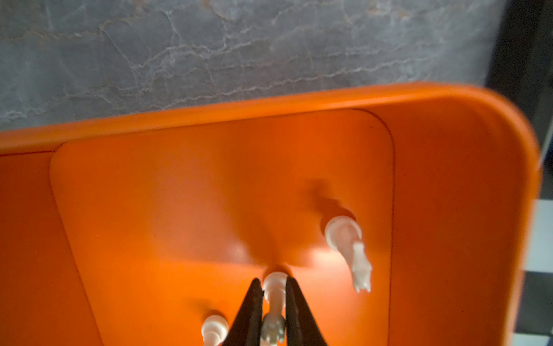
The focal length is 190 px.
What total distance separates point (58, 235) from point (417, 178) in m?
0.184

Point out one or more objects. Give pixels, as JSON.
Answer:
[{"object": "orange tray", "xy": [269, 110]}]

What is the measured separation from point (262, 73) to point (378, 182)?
0.248 feet

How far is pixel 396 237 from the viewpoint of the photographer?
9.8 centimetres

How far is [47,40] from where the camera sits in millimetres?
95

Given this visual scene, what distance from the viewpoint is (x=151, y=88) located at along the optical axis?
3.81 inches

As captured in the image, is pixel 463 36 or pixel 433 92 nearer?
pixel 433 92

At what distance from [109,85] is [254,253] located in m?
0.111

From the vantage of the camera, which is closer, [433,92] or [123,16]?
[433,92]

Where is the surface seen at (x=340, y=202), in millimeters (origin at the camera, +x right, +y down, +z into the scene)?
(34, 13, 99)

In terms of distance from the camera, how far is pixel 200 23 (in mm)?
89

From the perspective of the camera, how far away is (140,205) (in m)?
0.106

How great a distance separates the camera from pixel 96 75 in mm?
97

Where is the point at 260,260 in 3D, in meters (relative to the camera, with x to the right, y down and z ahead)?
(-0.008, 0.044, 0.109)

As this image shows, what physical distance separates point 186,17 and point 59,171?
0.334 feet

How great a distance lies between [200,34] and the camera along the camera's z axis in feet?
0.297

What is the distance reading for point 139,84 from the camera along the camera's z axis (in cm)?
9.7

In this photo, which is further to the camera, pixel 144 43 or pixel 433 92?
pixel 144 43
